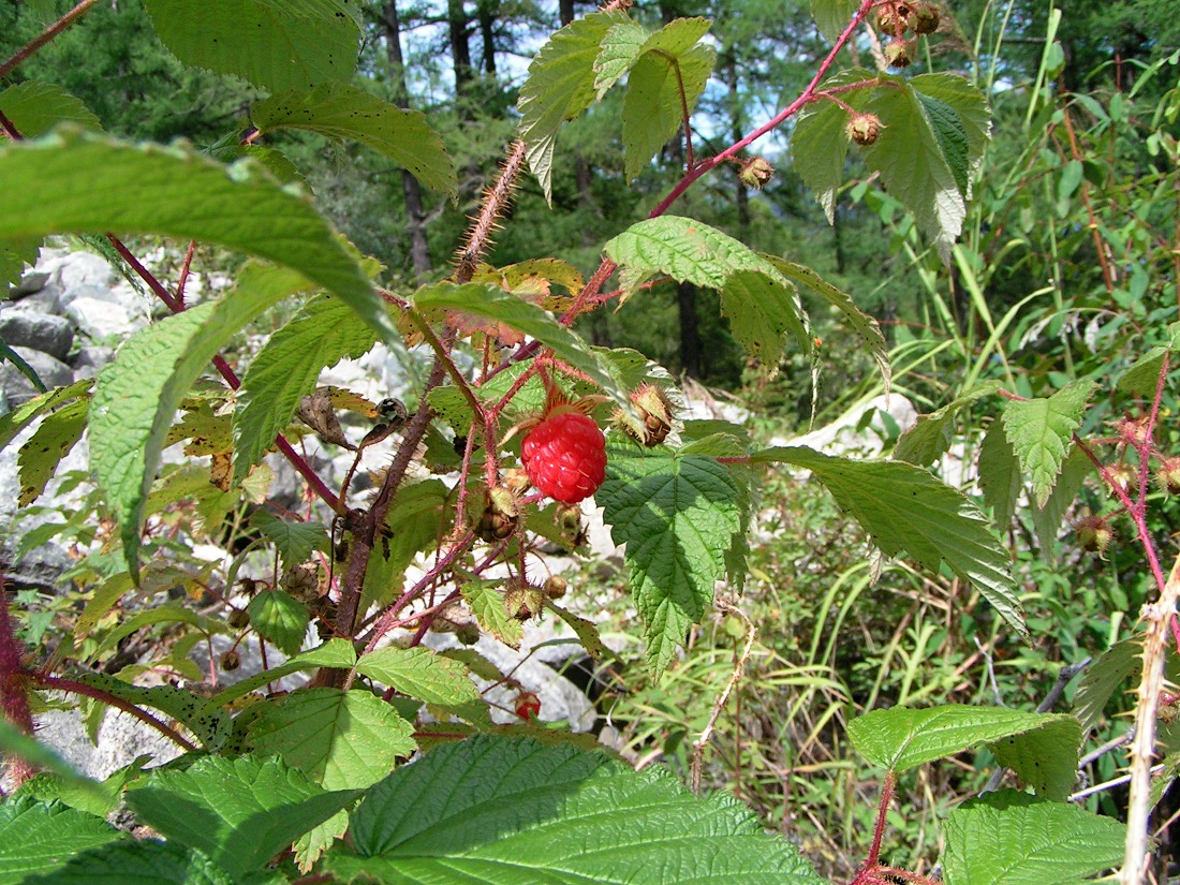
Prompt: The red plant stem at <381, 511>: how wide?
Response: 0.3 cm

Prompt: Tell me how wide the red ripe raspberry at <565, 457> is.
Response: 1.6 cm

